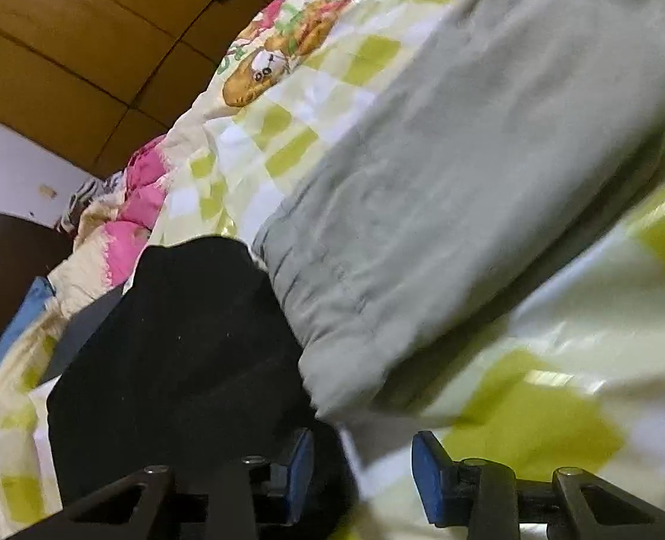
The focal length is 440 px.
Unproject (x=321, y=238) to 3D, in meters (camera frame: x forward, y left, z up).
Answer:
(0.247, 0.006, 0.017)

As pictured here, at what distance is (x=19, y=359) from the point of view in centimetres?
53.1

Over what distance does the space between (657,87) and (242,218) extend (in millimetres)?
328

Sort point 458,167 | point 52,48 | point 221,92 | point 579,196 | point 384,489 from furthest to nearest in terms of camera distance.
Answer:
point 52,48 → point 221,92 → point 458,167 → point 384,489 → point 579,196

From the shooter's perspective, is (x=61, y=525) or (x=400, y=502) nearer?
(x=61, y=525)

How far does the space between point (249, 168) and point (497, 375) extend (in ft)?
1.242

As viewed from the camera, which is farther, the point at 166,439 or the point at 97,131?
the point at 97,131

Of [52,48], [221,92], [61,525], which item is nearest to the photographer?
[61,525]

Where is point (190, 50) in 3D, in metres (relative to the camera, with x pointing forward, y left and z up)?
(1.947, 0.712, 1.120)

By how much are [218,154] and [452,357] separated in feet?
1.512

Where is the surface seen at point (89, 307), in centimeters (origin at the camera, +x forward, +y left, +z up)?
(69.2, 42.7, -5.0)

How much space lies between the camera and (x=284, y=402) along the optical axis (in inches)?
8.30

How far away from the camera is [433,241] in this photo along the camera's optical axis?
0.187 m

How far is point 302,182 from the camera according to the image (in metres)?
0.286

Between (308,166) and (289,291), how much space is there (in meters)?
0.129

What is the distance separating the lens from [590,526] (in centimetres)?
6.0

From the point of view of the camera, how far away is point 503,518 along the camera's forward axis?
68 millimetres

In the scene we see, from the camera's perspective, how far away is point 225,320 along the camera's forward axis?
0.265 metres

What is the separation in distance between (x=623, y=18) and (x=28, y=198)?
201.9 cm

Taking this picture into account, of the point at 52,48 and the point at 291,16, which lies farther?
the point at 52,48

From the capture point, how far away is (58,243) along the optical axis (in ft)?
3.988

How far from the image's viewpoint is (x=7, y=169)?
5.219 feet

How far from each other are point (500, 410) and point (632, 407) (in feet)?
0.154
